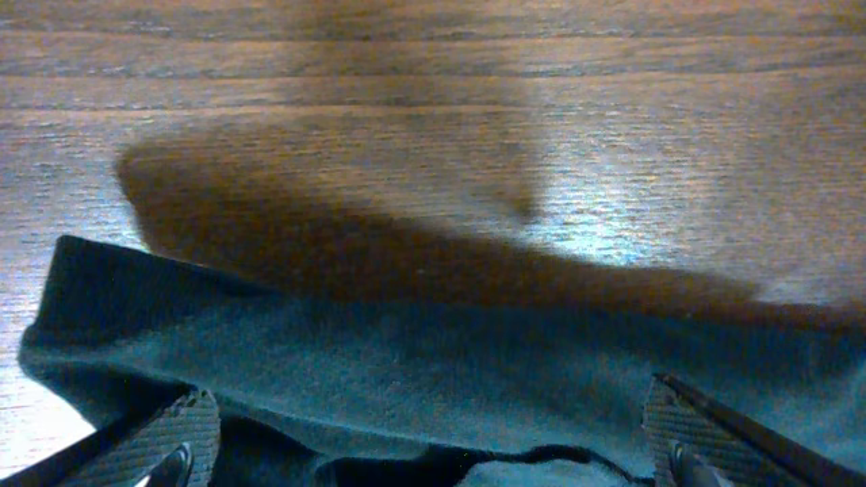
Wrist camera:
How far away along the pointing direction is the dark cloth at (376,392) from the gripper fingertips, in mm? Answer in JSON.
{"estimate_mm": 12}
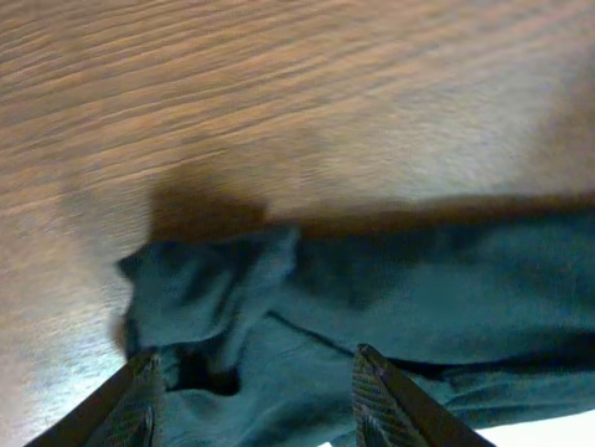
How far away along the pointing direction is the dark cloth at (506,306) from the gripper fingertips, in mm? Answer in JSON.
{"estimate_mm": 67}
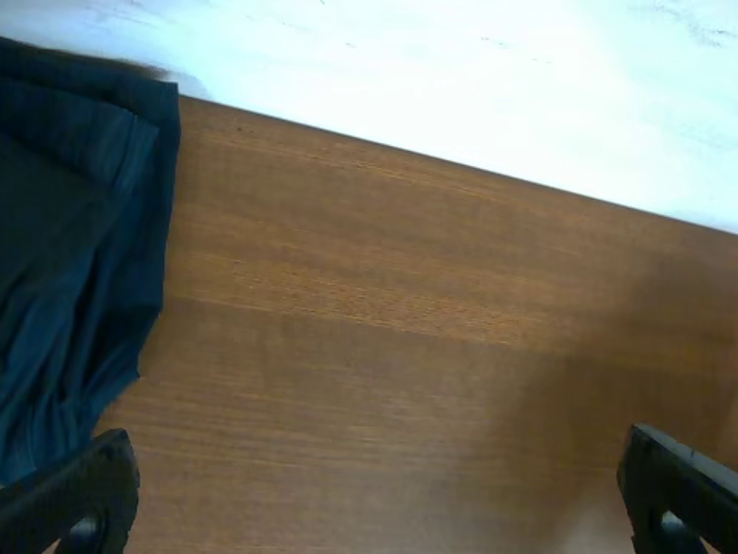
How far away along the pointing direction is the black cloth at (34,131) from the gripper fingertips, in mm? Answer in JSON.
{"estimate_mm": 232}
